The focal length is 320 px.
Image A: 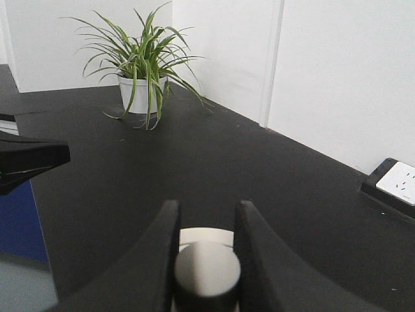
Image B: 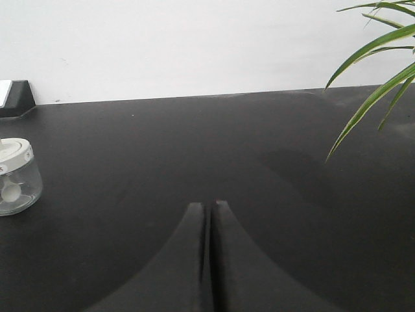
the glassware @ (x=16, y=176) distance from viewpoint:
40.0 cm
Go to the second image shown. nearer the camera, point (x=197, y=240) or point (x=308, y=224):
Point (x=197, y=240)
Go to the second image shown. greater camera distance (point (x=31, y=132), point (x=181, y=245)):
Point (x=31, y=132)
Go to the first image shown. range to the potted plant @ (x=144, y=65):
107.0 cm
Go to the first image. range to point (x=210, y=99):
139.4 cm
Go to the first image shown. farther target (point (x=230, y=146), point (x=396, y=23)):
Point (x=230, y=146)
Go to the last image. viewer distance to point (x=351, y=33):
81.3 cm
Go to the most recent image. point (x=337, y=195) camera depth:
40.8 cm
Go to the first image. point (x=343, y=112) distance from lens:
85.7 cm
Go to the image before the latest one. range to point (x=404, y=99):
72.1 cm
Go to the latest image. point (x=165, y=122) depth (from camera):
63.3 cm
